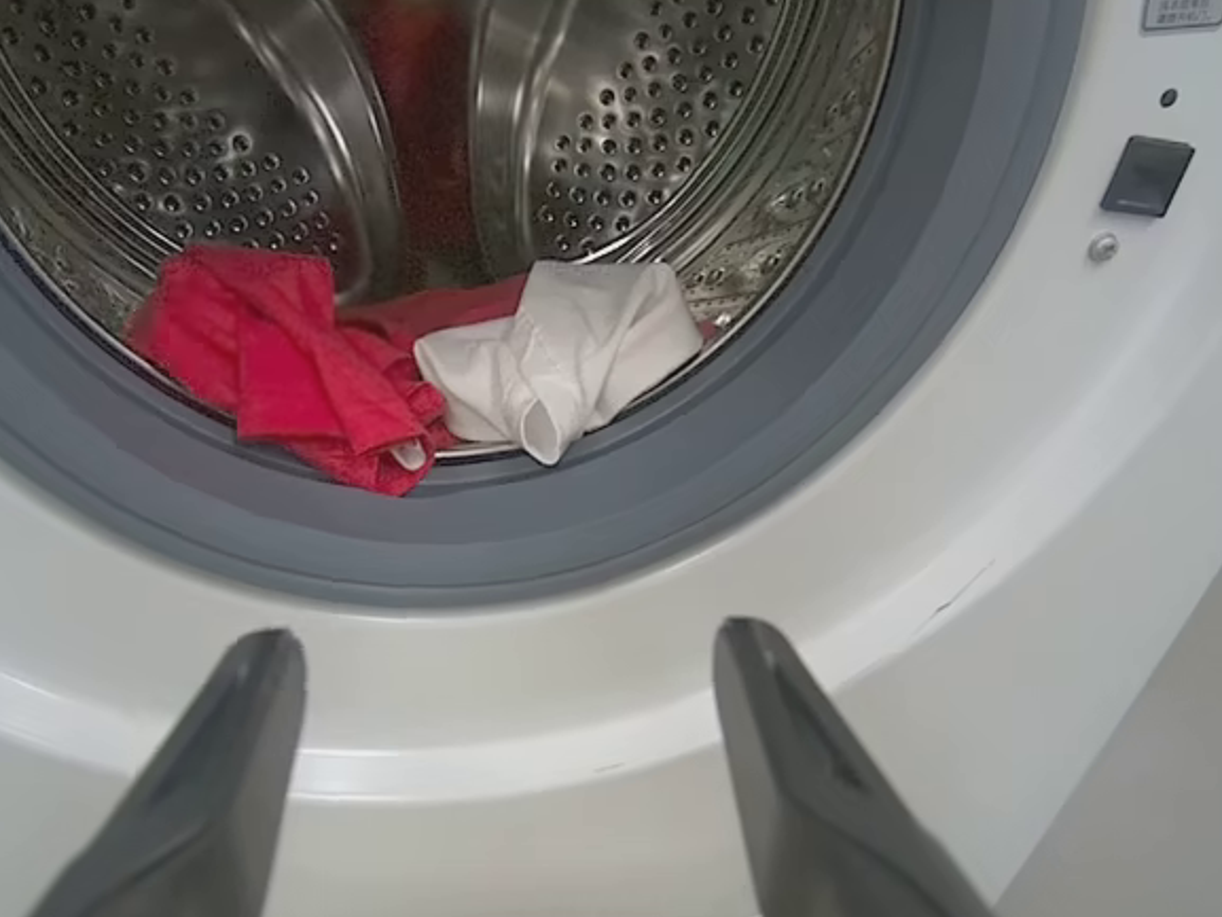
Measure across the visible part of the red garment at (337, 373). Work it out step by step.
True span: about 12.1 cm
Opposite edges: (153, 291), (441, 420)
Span in pixels = sqrt((441 - 153)^2 + (420 - 291)^2) = 316 px
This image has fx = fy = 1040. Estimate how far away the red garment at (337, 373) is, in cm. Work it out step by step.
Distance from the camera = focal length * true span / span in pixels = 1040 * 12.1 / 316 = 39.8 cm
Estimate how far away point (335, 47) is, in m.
0.56
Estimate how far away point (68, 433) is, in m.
0.30
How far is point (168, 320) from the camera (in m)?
0.39
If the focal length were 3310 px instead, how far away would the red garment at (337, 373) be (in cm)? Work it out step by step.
Distance from the camera = focal length * true span / span in pixels = 3310 * 12.1 / 316 = 126.7 cm
